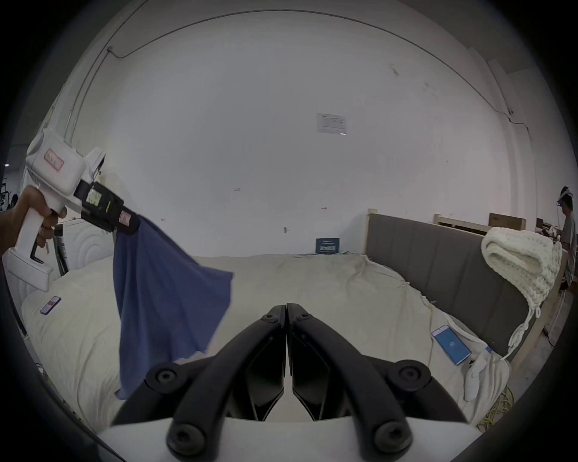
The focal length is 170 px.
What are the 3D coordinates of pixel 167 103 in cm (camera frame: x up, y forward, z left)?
(110.2, 94.7, 104.9)

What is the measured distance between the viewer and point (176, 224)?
3.740 ft

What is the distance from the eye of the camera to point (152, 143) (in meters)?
1.01

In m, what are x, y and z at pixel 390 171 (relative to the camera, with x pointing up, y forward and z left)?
(0.475, 1.157, -0.801)

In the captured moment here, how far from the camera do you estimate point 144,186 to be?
1.07m

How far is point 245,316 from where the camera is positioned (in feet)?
1.70

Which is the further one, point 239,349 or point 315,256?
point 315,256

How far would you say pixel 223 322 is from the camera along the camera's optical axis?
1.550ft

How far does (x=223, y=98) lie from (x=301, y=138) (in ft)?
2.30

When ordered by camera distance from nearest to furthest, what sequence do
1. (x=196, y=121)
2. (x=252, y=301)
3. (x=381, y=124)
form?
(x=252, y=301) → (x=196, y=121) → (x=381, y=124)

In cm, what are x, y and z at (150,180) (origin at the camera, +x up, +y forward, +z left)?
(42.1, 106.5, 114.9)

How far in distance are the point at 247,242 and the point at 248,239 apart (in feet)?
0.07

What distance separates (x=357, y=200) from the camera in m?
1.19

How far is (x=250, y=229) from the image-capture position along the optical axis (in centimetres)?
118.0

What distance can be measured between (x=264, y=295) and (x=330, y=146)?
1.06 m

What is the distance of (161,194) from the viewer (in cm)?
109.4

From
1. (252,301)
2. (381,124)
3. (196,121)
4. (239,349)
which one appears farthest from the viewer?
(381,124)

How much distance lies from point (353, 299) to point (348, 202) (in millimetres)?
773

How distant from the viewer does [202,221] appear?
45.26 inches

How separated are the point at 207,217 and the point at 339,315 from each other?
1.06 metres

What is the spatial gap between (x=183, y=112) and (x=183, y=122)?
0.318 ft

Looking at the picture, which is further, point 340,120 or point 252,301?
point 340,120

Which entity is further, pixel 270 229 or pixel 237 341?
pixel 270 229
